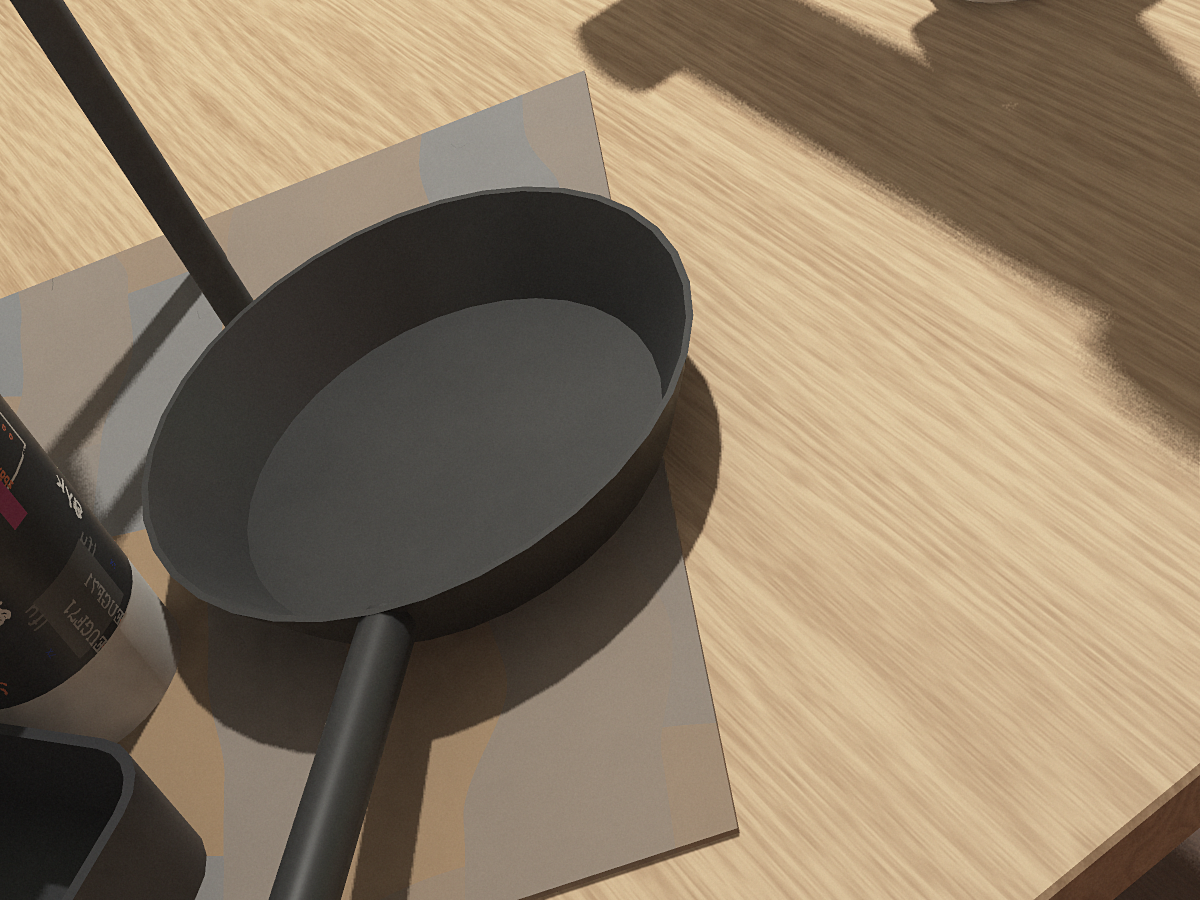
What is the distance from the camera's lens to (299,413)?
3.024 ft

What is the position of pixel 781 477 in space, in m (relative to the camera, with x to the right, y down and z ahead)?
(0.069, 0.010, 0.795)

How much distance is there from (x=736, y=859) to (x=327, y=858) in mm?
132

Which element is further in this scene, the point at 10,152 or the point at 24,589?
the point at 10,152

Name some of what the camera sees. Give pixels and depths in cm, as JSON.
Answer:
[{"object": "pan", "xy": [418, 448], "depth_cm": 87.5}]

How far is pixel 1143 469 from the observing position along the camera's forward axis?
0.733 m

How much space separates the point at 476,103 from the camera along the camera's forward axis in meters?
1.059

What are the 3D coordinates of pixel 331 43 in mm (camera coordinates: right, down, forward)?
(-148, -225, 1157)

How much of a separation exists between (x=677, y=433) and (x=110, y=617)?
0.762 feet

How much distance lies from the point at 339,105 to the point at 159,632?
1.233 ft

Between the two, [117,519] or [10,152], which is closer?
[117,519]

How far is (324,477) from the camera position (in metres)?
0.884

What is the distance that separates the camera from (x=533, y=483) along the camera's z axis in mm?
834

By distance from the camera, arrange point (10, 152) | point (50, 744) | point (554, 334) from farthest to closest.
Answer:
1. point (10, 152)
2. point (554, 334)
3. point (50, 744)

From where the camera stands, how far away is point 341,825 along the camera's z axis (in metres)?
0.670

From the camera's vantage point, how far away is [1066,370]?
780 mm

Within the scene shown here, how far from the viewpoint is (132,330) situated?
1.024 meters

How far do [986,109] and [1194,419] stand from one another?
218mm
